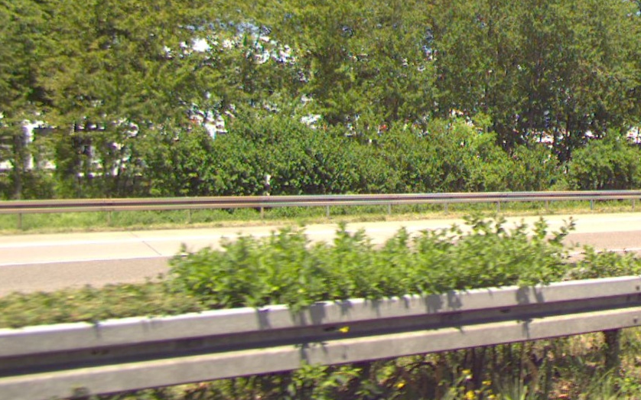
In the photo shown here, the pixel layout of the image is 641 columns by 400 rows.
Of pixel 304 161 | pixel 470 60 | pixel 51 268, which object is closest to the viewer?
pixel 51 268

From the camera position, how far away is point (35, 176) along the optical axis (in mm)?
28304

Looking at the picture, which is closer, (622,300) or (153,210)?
(622,300)

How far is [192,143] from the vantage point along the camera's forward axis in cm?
2511

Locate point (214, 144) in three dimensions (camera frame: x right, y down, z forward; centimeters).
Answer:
(-324, -176, 2528)

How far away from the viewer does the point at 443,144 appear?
2731 cm

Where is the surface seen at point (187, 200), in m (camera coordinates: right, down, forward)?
(-3.47, -0.04, 21.88)

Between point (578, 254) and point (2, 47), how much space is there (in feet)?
91.9

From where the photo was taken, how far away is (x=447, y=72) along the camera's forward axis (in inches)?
1246

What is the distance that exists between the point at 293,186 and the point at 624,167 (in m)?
14.5

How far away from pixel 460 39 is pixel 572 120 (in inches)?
261

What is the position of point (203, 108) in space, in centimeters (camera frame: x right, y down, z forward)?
(-415, -327, 2901)

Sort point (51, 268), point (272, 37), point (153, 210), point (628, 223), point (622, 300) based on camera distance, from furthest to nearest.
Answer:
point (272, 37) > point (153, 210) > point (628, 223) > point (51, 268) > point (622, 300)

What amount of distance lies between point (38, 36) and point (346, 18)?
1098 centimetres

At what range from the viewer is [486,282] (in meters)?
3.99

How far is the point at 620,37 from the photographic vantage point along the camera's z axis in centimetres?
3153

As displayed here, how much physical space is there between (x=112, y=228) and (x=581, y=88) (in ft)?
65.6

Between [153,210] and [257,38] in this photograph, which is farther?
[257,38]

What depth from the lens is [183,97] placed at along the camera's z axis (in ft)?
100

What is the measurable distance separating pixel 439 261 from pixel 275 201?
2080 centimetres

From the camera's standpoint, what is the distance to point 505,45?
121 feet

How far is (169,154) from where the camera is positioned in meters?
24.6

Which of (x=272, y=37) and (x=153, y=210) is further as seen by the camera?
(x=272, y=37)
